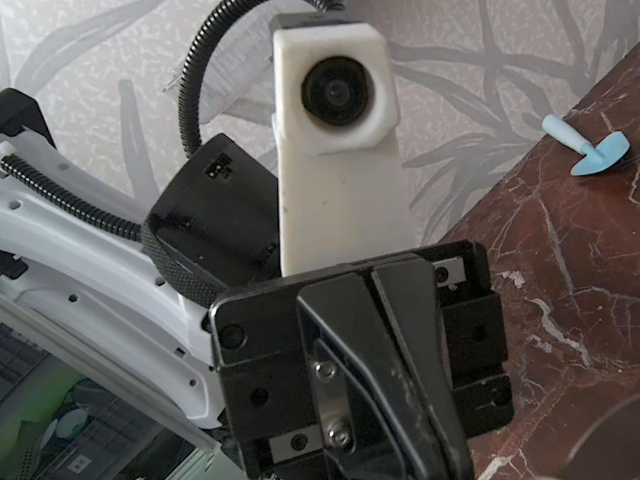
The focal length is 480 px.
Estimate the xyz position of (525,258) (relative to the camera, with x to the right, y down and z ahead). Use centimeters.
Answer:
(23.5, 2.0, 51.5)

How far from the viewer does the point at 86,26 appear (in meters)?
0.72

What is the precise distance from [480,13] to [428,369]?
0.72 metres

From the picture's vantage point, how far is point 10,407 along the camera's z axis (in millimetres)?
2230

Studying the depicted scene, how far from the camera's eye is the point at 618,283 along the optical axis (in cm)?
38.0

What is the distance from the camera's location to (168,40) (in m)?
0.72

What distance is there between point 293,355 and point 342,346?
0.04m

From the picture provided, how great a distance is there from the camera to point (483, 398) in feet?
0.56

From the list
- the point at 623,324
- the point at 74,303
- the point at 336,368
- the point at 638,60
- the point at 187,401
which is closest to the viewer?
the point at 336,368

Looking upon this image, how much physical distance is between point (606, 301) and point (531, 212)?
206 millimetres

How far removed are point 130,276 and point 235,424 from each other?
6.88 inches

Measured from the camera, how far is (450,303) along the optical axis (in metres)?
0.19

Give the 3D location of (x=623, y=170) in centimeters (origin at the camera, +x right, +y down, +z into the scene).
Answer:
(33.7, -7.3, 47.4)

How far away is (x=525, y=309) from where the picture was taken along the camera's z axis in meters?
0.46

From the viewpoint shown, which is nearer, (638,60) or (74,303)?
(74,303)

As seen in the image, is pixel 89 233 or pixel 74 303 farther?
pixel 74 303

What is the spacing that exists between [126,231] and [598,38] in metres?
0.74

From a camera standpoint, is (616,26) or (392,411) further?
(616,26)

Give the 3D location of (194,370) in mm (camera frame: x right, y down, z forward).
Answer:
(-97, 102, 444)

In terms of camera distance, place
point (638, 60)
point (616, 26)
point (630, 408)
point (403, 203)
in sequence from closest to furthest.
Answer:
1. point (403, 203)
2. point (630, 408)
3. point (638, 60)
4. point (616, 26)

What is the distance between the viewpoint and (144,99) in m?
0.74

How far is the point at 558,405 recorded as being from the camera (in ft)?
1.16

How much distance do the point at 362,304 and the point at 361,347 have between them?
0.055 feet
